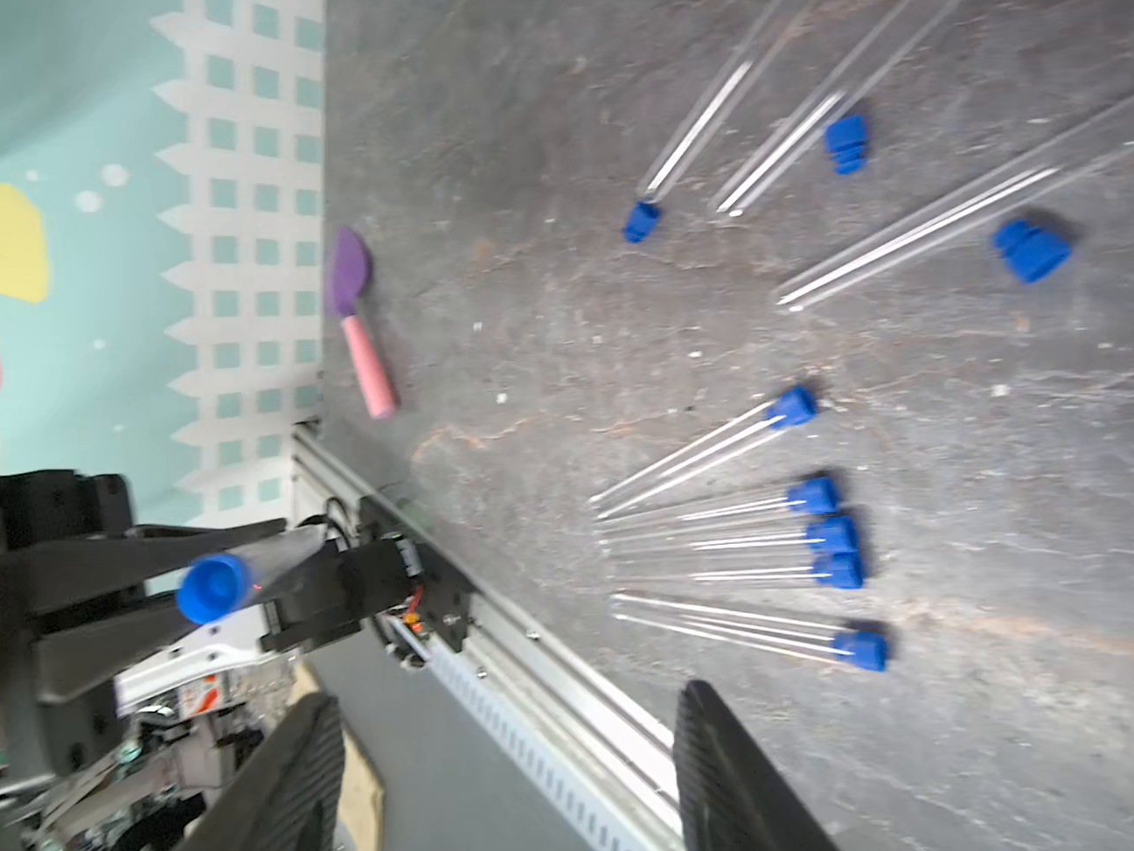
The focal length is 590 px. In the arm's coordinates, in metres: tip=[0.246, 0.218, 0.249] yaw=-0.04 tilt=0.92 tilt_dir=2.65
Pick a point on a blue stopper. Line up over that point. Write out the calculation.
Blue stopper: pixel (1034, 251)
Where the gripper would land: (934, 492)
Error right in the image ≈ 0.026 m
Error up in the image ≈ 0.089 m
Image right, in the arm's axes = (cos(yaw), sin(yaw)) = (cos(-0.04), sin(-0.04)) = (0.999, -0.040)
Image up, in the arm's axes = (-sin(yaw), cos(yaw)) = (0.040, 0.999)
Move = error right × image right + error up × image up = 0.026 × (0.999, -0.040) + 0.089 × (0.040, 0.999) = (0.030, 0.088) m
New position = tip + move = (0.246, 0.218) + (0.030, 0.088) = (0.276, 0.306) m
Length of the move = √(0.030² + 0.088²) = 0.093 m
Already lined up (within 0.02 m)? 0.093 ≥ 0.02, so no
